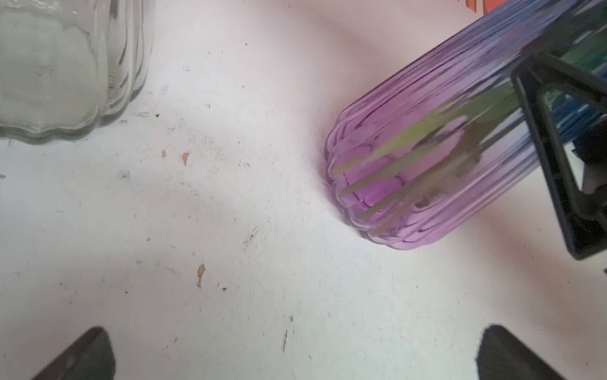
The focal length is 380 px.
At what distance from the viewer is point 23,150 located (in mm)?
180

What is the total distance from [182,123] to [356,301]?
15.0 cm

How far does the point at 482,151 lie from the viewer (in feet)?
0.665

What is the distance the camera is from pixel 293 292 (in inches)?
9.02

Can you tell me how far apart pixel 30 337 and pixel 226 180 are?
0.114m

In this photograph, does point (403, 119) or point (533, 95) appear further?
point (403, 119)

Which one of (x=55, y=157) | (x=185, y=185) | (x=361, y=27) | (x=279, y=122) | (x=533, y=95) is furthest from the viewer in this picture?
(x=361, y=27)

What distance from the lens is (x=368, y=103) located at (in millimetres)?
238

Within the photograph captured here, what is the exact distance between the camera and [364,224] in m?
0.260

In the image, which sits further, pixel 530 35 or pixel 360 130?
pixel 360 130

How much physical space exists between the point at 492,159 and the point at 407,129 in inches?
1.81

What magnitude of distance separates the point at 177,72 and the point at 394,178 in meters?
0.154

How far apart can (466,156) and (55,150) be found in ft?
0.706

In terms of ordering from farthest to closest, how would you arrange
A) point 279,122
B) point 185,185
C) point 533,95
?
point 279,122, point 185,185, point 533,95

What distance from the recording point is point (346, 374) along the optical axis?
0.228 meters

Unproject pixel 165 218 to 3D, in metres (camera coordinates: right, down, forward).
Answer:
(-0.074, 0.013, 0.205)

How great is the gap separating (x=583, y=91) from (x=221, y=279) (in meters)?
0.185

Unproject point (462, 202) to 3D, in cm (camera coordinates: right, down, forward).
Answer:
(9.3, 0.5, 22.6)

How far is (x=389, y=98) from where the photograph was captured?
0.734ft

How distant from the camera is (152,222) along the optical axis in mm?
200

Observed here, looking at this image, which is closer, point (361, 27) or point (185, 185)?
point (185, 185)

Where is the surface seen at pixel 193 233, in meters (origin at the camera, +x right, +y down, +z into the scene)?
(-0.060, 0.021, 0.210)

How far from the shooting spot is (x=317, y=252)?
0.248m
